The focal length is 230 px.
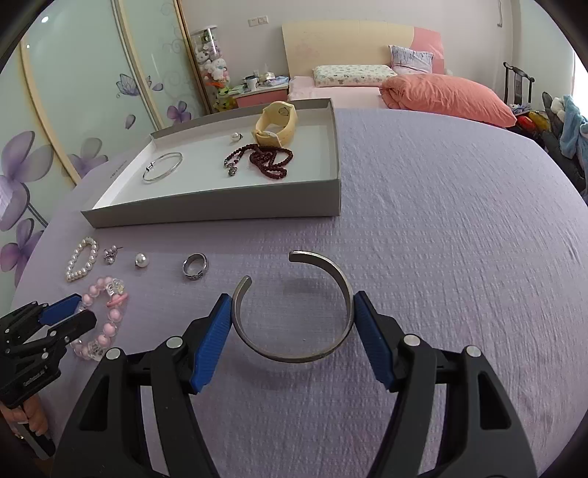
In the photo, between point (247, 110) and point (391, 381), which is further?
point (247, 110)

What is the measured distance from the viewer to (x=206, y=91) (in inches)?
70.74

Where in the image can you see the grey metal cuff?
[294,353]

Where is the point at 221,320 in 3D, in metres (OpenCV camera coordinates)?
(-0.033, 0.038, 0.096)

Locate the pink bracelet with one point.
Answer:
[114, 312]

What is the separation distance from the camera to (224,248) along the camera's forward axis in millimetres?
167

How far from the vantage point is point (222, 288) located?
0.15 m

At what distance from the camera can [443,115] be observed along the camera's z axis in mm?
293

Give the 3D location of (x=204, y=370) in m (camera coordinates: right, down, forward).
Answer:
(-0.033, 0.048, 0.068)

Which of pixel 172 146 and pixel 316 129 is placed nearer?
pixel 316 129

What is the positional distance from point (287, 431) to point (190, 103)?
2.19 meters

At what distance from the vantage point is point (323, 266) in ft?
0.43

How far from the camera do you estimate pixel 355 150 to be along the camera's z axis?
229mm

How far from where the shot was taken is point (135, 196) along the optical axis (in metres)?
0.25

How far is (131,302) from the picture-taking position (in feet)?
0.48

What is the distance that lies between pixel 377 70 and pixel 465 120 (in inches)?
61.02

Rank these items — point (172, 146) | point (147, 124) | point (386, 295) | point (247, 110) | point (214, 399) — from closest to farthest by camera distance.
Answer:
point (214, 399) → point (386, 295) → point (247, 110) → point (172, 146) → point (147, 124)

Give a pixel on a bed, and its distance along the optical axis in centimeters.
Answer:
(404, 88), 75.5 centimeters

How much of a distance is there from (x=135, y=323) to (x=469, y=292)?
24.1 centimetres

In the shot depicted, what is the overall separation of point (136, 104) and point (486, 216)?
169.8 cm
